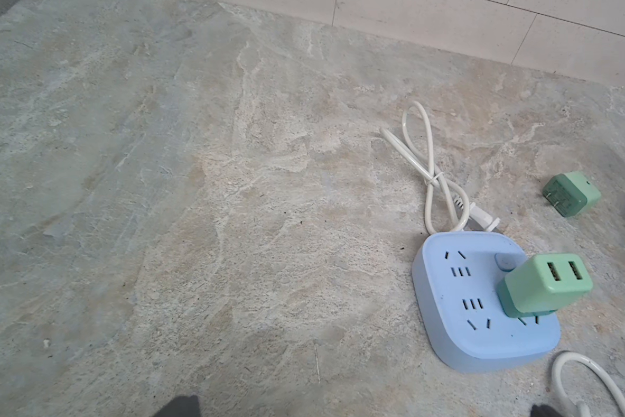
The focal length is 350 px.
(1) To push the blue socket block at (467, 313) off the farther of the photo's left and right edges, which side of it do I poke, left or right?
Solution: right
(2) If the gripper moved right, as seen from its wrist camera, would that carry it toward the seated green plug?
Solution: yes
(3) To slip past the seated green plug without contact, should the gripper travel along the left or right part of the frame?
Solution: left
